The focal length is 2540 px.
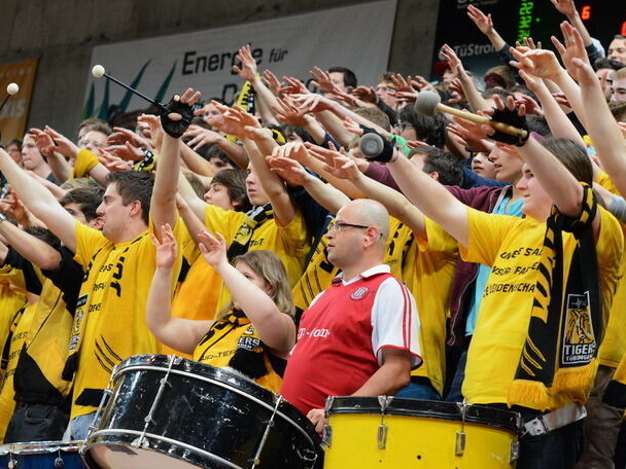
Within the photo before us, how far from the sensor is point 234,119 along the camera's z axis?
1096cm

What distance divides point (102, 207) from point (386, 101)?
5.48 meters

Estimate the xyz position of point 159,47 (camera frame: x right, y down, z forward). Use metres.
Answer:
(-1.69, -2.05, 27.95)

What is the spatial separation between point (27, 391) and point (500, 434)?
4.77 metres

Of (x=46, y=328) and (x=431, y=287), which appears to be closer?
(x=431, y=287)

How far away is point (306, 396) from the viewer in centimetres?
899

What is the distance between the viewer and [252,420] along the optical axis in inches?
316

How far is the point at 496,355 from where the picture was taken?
871cm

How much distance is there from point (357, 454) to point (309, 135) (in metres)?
6.12

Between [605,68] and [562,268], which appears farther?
[605,68]

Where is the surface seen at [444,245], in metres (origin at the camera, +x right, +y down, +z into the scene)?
(0.52, 0.04, 10.09)

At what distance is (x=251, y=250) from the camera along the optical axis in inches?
428

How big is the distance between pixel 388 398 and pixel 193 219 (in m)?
4.21

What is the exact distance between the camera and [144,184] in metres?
12.0

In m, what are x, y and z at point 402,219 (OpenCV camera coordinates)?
(0.36, -0.06, 10.14)

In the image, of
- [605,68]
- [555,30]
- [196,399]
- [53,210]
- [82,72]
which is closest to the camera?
[196,399]

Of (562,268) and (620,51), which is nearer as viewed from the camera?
(562,268)

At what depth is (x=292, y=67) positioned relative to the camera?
25.2m

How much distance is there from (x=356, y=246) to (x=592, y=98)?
1.59m

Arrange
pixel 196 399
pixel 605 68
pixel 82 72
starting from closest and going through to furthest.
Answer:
pixel 196 399
pixel 605 68
pixel 82 72

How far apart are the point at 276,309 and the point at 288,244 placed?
6.71 ft

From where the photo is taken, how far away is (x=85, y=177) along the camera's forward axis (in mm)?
15485

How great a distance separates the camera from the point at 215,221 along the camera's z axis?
1217cm
